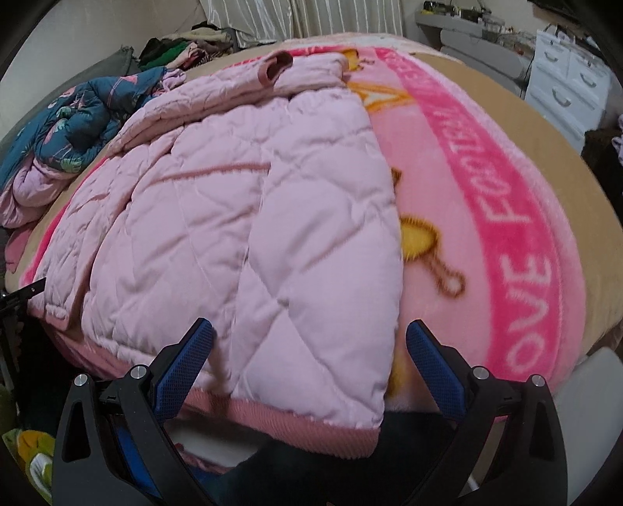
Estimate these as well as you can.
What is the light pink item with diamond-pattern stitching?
A quilted jacket
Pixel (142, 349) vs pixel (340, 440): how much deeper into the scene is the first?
5.0 cm.
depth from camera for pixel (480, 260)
13.2 cm.
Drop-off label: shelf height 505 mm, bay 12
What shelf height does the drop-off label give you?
505 mm
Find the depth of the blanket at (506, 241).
13.4 cm.
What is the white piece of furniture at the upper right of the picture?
A small set of drawers
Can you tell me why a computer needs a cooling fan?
A fan moves heat away from parts like the processor so they don't overheat and slow down.
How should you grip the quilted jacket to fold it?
Pinch the fabric gently near an edge and lift slowly so it doesn't snag or bunch up.
